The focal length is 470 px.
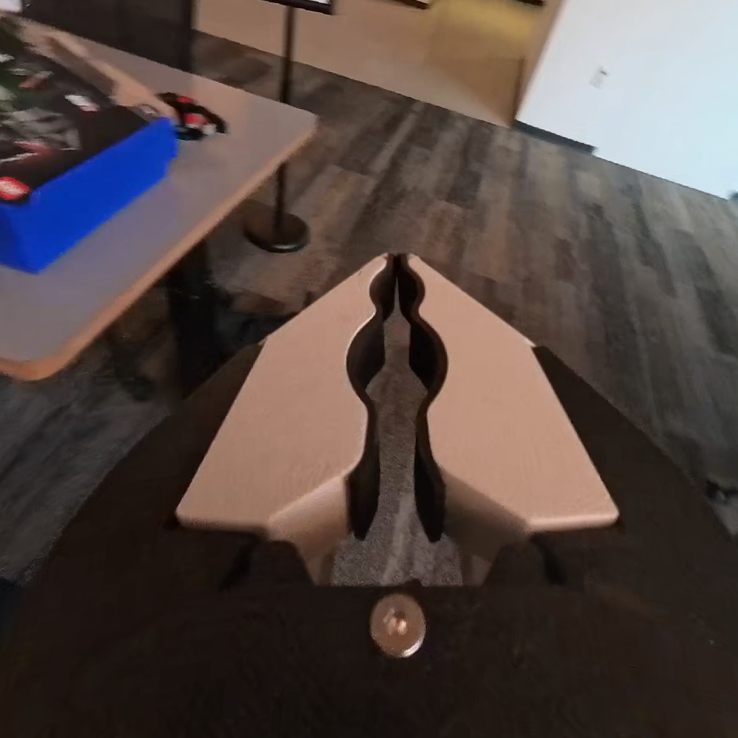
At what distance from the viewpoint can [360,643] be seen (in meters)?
0.05

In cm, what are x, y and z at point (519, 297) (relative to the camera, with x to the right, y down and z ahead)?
(62.4, -30.8, 184.2)

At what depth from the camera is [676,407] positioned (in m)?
1.60

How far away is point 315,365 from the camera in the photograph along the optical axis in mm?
91

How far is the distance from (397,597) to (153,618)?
0.091 feet

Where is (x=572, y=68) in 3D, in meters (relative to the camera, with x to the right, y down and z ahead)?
(1.265, -1.867, 2.557)

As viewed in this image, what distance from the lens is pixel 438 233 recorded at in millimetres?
2027

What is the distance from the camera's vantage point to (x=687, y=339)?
6.066 feet

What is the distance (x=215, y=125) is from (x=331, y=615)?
0.89 meters

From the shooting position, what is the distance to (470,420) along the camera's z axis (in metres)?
0.08

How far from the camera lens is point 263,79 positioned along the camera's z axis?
8.975 feet

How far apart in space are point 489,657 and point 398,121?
3.10 m

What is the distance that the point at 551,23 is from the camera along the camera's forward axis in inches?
102.14

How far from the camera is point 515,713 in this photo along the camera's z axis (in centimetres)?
4.8

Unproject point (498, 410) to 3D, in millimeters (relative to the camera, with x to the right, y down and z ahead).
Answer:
(23, 6, 81)
